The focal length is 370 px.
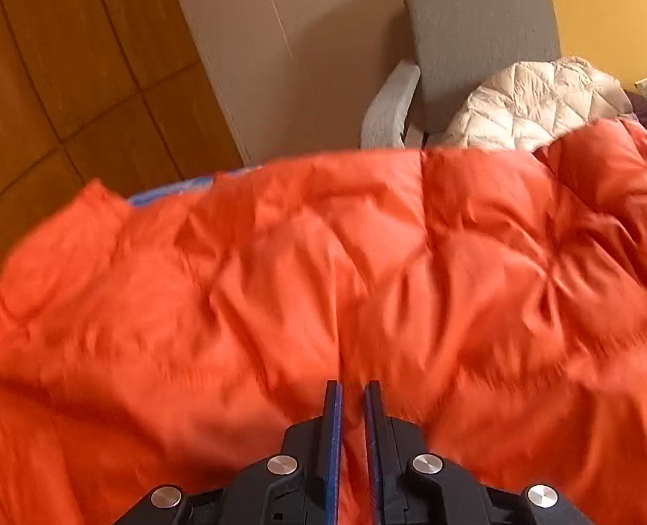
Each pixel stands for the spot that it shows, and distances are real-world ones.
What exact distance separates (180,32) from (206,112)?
39.3cm

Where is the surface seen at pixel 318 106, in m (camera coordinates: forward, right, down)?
(1.412, -0.028, -0.631)

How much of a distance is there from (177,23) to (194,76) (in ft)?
0.87

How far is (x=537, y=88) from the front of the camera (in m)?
0.61

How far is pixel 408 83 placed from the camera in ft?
2.40

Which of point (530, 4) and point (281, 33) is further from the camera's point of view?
point (281, 33)

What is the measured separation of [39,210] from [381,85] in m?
1.22

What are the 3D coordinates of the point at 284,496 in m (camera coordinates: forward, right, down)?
(0.067, -0.009, 0.049)

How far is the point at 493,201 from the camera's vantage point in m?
0.17

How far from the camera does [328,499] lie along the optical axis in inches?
2.63

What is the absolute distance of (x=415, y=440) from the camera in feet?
0.28

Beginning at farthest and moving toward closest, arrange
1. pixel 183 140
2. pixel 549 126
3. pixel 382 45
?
pixel 183 140 → pixel 382 45 → pixel 549 126

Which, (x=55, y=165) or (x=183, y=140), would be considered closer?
(x=55, y=165)

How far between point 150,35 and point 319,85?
0.72 m

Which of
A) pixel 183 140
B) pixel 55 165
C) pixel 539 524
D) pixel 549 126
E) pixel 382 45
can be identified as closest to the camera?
pixel 539 524

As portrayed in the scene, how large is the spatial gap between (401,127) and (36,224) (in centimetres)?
101.6

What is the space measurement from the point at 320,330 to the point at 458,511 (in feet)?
0.31

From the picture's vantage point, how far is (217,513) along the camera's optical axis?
2.50 inches

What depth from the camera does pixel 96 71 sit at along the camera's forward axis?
975mm

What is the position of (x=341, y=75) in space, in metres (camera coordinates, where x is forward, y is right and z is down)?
(1.286, 0.056, -0.713)

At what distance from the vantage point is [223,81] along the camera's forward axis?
145.9 centimetres

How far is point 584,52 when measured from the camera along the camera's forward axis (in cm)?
64.5

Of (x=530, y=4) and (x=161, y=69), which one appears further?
(x=161, y=69)
